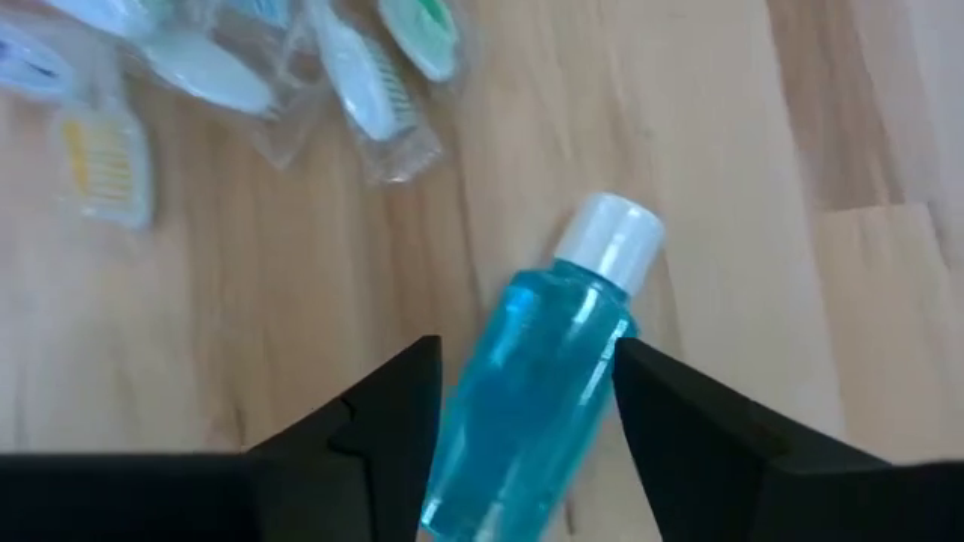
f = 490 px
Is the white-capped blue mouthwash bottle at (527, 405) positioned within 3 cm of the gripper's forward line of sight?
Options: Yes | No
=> Yes
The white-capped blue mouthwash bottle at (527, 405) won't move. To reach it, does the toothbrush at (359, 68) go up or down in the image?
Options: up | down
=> down
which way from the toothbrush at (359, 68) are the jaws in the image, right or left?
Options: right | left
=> right
